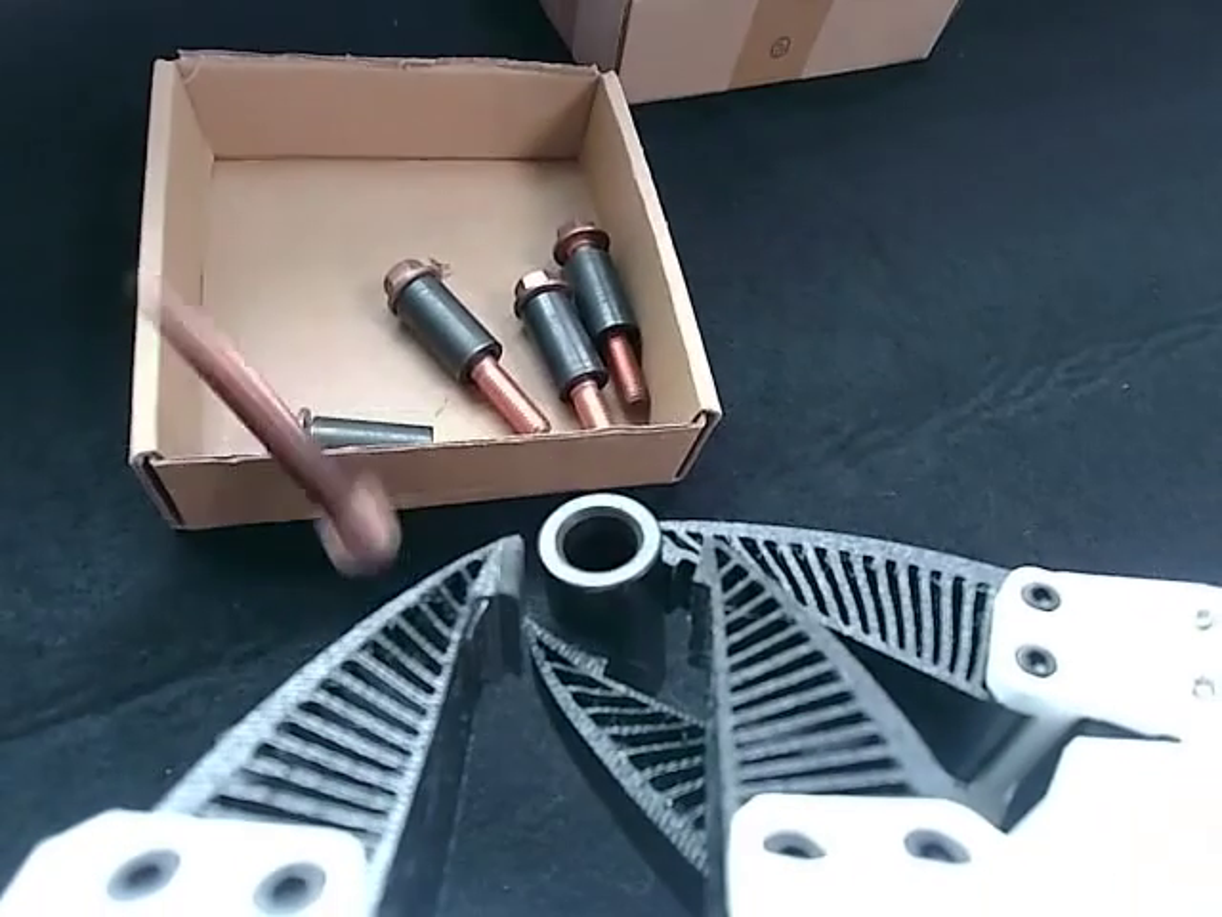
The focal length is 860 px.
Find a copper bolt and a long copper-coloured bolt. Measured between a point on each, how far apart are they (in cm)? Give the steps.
Copper bolt: at (503, 392), depth: about 24.7 cm
Long copper-coloured bolt: at (583, 247), depth: about 27.3 cm
Gap in the image plane: about 5.2 cm
Depth gap = 27.3 - 24.7 = 2.6 cm
Distance = sqrt(gap in the image plane^2 + depth gap^2) = sqrt(5.2^2 + 2.6^2) = 5.8 cm
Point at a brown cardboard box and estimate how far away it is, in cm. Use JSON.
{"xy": [673, 48], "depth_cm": 32.1}
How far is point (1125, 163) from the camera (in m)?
0.345
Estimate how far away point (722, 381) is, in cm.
26.6
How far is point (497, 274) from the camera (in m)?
0.281
